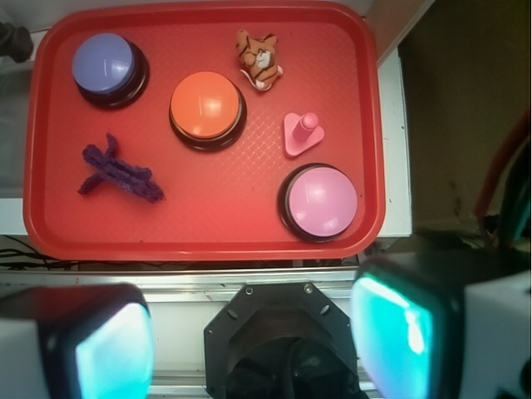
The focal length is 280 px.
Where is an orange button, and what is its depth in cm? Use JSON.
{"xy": [205, 107], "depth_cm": 27.8}
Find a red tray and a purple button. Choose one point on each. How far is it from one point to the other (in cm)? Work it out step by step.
Red tray: at (207, 228), depth ≈ 30.3 cm
Purple button: at (104, 65), depth ≈ 28.0 cm
Offset across the image ≈ 20.5 cm
Depth offset = 30.3 - 28.0 = 2.3 cm
Distance = √(offset across the image² + depth offset²) = √(20.5² + 2.3²) = 20.6 cm
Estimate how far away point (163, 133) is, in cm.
30.8
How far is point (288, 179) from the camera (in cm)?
29.6
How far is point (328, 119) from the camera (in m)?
0.313
